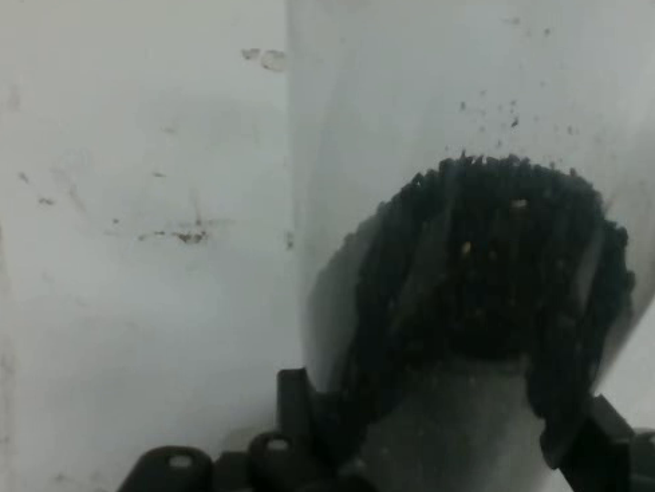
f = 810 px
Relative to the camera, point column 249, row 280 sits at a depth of 25.7 cm.
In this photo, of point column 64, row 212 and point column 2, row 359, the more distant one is point column 64, row 212.
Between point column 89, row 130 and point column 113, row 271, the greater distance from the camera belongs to point column 89, row 130.
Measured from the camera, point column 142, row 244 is 26.6 cm away.
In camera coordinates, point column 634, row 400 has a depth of 23.3 cm.
